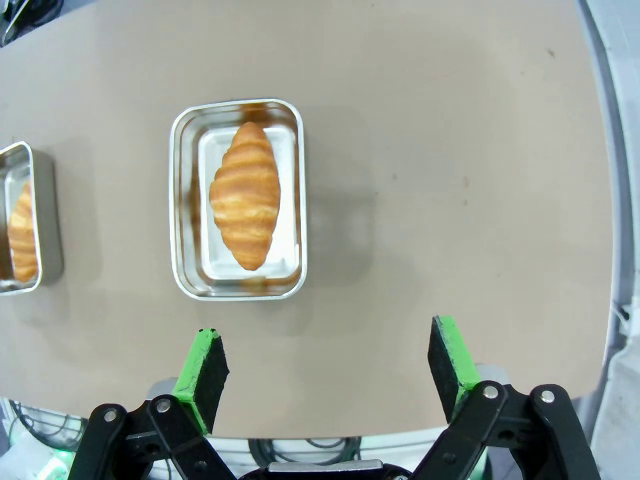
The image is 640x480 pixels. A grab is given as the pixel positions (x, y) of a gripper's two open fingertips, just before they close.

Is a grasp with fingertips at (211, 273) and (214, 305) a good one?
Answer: Yes

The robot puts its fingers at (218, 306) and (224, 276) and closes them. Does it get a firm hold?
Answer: Yes

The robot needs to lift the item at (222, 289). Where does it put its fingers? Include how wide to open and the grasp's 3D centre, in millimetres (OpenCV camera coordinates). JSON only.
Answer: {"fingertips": [[166, 211], [203, 207]], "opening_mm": 43, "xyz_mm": [-143, -39, 361]}

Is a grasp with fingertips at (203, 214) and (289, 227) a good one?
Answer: Yes

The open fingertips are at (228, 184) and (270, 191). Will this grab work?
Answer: No

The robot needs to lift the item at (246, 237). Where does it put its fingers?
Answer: [[206, 196], [291, 195]]

